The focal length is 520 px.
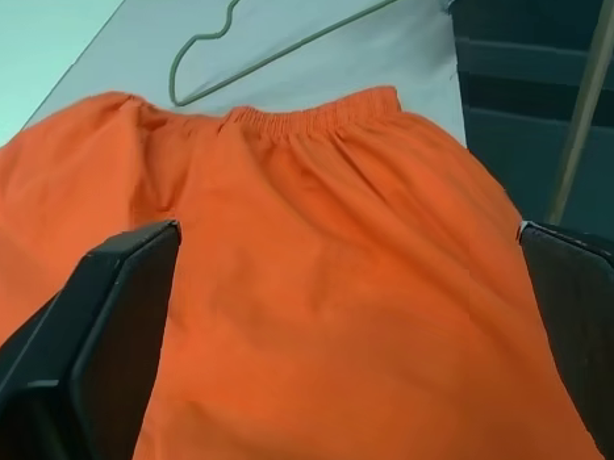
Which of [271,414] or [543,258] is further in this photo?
[271,414]

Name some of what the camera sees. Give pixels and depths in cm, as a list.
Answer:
- shorts (316, 263): 30.1 cm

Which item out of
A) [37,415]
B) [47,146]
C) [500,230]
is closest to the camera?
[37,415]

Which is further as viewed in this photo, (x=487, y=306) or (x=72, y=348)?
(x=487, y=306)

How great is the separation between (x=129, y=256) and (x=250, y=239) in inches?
9.12

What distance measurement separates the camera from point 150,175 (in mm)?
349

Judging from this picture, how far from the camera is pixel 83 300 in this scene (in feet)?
0.233

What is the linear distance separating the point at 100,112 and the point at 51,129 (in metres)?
0.040

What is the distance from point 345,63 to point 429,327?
0.886 feet

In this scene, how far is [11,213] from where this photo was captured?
0.368m

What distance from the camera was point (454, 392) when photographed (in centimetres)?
24.7

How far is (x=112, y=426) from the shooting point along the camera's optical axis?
0.071m

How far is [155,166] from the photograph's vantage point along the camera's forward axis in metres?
0.358

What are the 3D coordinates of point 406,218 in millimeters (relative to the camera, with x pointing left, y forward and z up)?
(-59, 312, 7)

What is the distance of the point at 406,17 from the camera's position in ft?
1.594

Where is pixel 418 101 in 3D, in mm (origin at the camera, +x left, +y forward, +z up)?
(-86, 402, 100)

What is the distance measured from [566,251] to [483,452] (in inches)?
6.75

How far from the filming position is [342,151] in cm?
35.1
